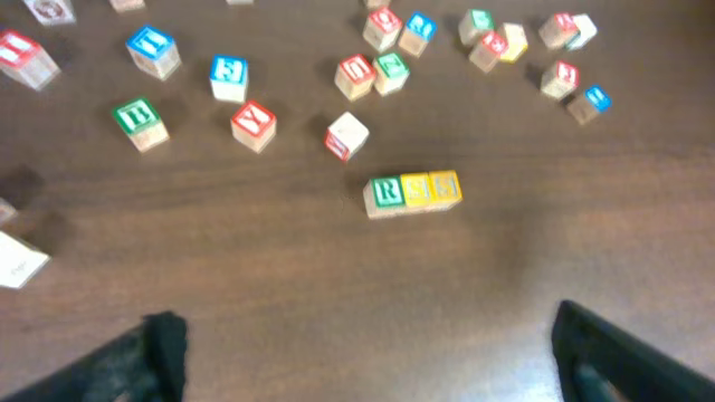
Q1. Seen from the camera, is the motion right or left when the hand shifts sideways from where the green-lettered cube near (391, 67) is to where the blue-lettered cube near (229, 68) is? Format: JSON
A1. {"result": "left"}

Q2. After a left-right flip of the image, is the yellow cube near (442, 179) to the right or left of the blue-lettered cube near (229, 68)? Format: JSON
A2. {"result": "left"}

